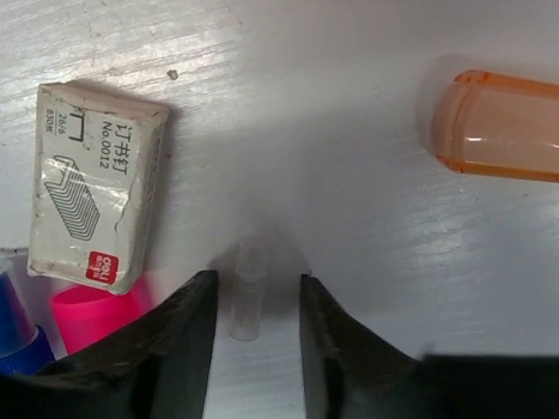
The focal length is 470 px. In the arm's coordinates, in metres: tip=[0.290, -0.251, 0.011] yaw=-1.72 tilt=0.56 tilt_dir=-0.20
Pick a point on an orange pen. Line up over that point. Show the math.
Orange pen: pixel (506, 126)
Spot straight below the gripper: (255, 282)
Gap right in the picture ≈ 0.066 m
Gap up in the picture ≈ 0.050 m
Picture right, in the arm's axes = (cos(yaw), sin(yaw)) = (cos(-1.72), sin(-1.72)) = (-0.149, -0.989)
Picture up, in the arm's axes = (-sin(yaw), cos(yaw)) = (0.989, -0.149)
Move = gap right × picture right + gap up × picture up = 0.066 × (-0.149, -0.989) + 0.050 × (0.989, -0.149) = (0.040, -0.073) m
Goal = tip + move = (0.290, -0.251) + (0.040, -0.073) = (0.330, -0.324) m
Length of the move = √(0.040² + (-0.073)²) = 0.083 m
Lined up to begin with (within 0.02 m)? 0.083 ≥ 0.02, so no
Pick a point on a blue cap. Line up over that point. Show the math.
Blue cap: pixel (6, 341)
Spot straight below the gripper: (255, 282)
Gap right in the picture ≈ -0.071 m
Gap up in the picture ≈ -0.011 m
Picture right, in the arm's axes = (cos(yaw), sin(yaw)) = (cos(-1.72), sin(-1.72)) = (-0.149, -0.989)
Picture up, in the arm's axes = (-sin(yaw), cos(yaw)) = (0.989, -0.149)
Move = gap right × picture right + gap up × picture up = -0.071 × (-0.149, -0.989) + (-0.011) × (0.989, -0.149) = (0.000, 0.072) m
Goal = tip + move = (0.290, -0.251) + (0.000, 0.072) = (0.290, -0.179) m
Length of the move = √(0.000² + 0.072²) = 0.072 m
Lined up to begin with (within 0.02 m)? 0.072 ≥ 0.02, so no
